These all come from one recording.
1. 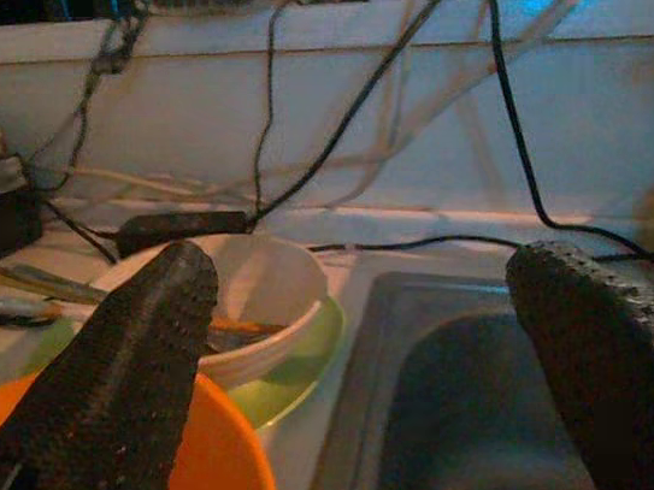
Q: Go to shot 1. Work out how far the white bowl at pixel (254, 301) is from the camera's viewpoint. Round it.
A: Depth: 0.37 meters.
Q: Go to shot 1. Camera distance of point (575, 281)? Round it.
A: 0.08 meters, roughly.
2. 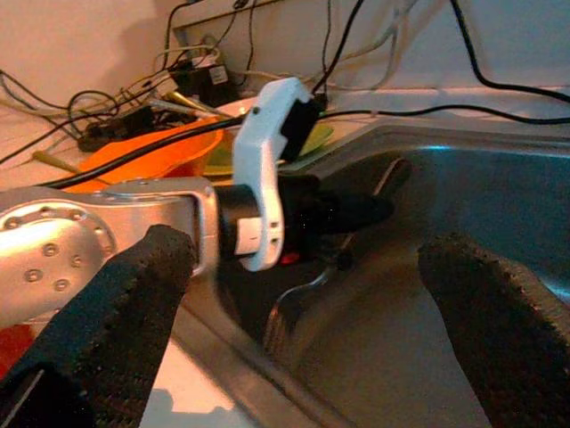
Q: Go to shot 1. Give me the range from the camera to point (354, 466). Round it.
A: Close to 0.27 meters.
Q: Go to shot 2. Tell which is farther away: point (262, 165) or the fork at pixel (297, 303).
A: The fork at pixel (297, 303).
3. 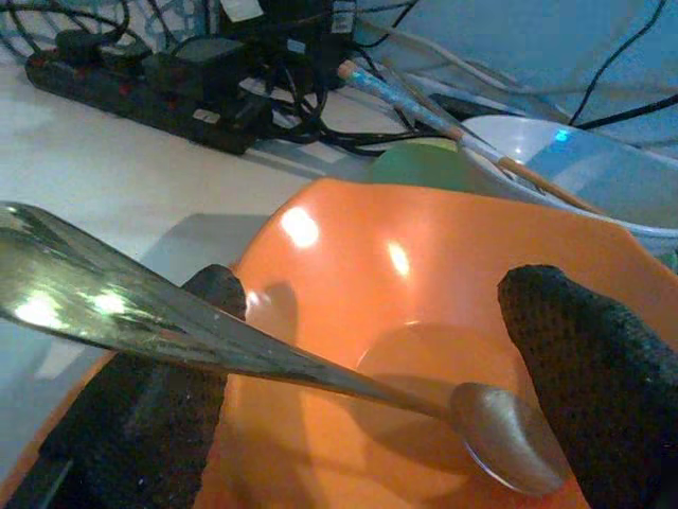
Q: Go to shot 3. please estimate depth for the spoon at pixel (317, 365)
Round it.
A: About 0.09 meters.
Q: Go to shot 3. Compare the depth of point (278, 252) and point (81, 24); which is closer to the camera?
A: Point (278, 252).
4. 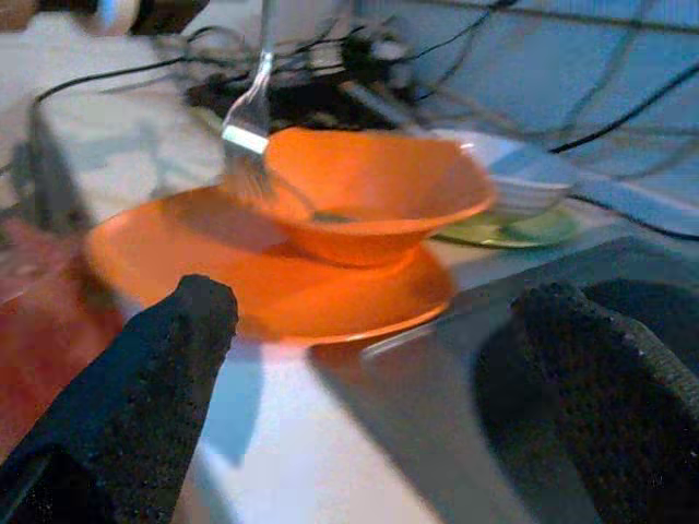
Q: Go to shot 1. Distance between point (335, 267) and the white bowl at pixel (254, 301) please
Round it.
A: Roughly 0.12 meters.
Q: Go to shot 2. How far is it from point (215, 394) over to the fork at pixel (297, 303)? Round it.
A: roughly 0.23 meters
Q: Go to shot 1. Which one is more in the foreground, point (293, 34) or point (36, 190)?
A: Pretty sure it's point (293, 34).
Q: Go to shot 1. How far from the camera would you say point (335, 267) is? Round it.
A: Its depth is about 0.47 meters.
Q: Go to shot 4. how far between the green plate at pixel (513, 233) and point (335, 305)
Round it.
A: About 0.21 meters apart.
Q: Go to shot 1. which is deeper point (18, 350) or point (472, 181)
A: The farther one is point (472, 181).
